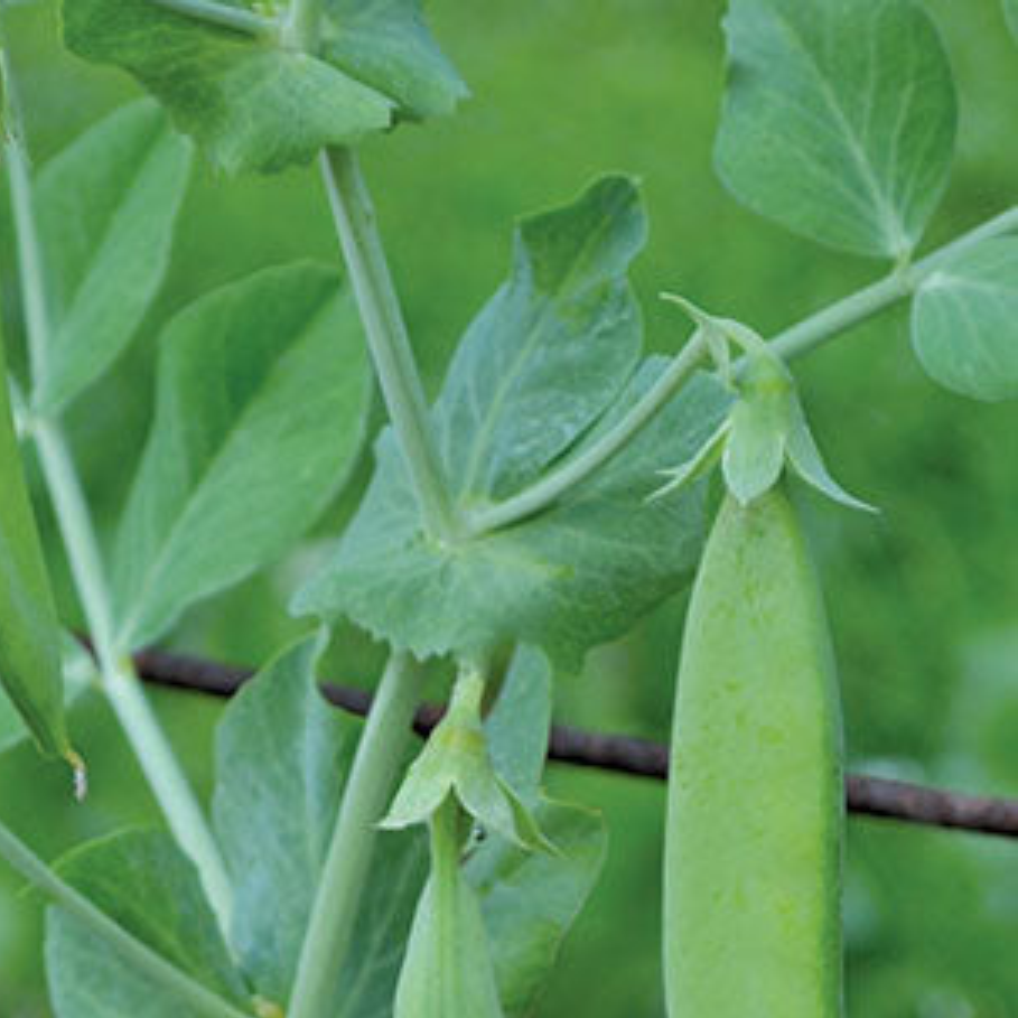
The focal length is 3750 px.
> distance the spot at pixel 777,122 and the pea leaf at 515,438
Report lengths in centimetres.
4.9 centimetres.
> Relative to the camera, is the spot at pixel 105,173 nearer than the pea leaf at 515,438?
No.
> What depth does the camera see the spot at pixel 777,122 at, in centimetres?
40.2 centimetres.
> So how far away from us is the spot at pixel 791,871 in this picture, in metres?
0.335 metres.
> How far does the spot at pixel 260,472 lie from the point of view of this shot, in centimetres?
45.7 centimetres.
